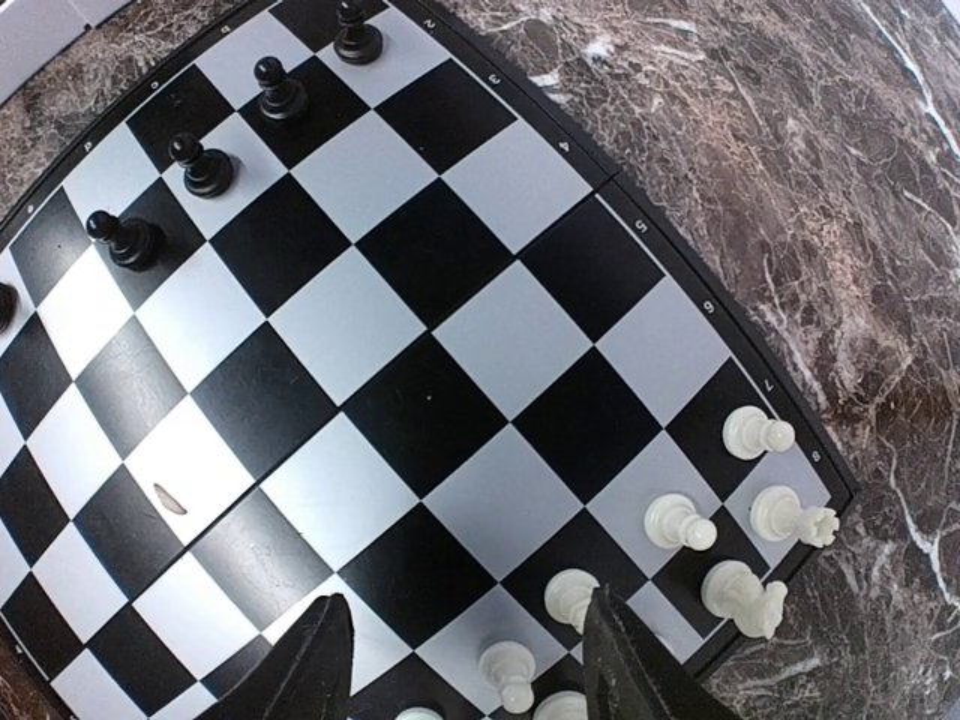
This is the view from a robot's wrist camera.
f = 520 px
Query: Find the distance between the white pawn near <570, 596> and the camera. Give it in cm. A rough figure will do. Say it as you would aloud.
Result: Thirteen centimetres
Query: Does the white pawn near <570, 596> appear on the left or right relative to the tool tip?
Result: Right
